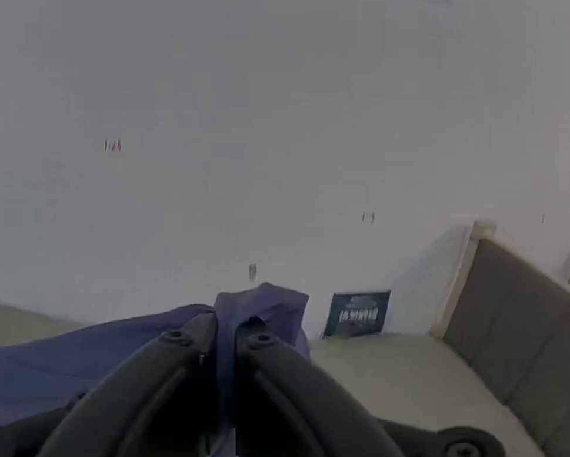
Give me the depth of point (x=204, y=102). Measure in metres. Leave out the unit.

0.630

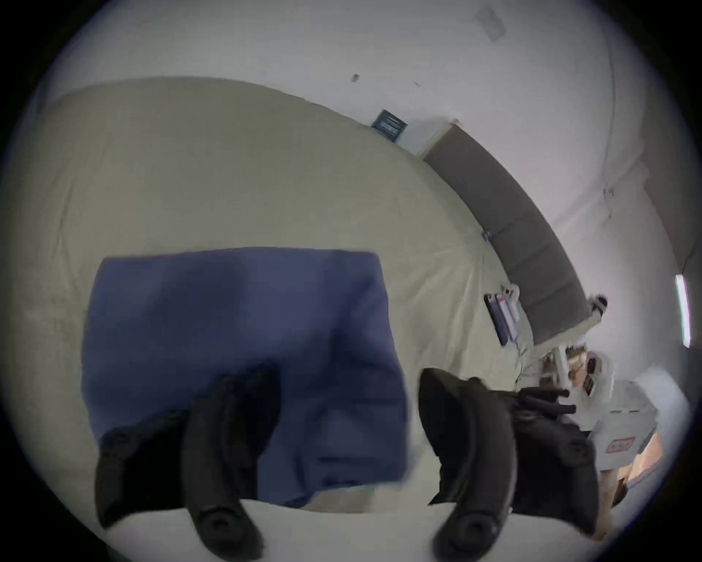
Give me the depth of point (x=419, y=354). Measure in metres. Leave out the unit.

0.220

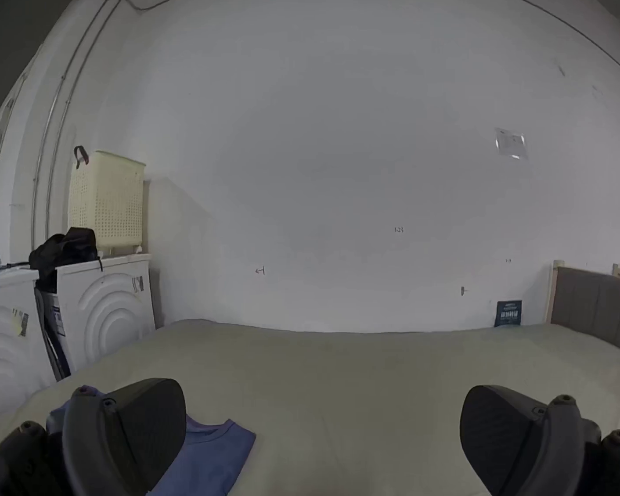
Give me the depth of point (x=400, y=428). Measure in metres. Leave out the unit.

0.409

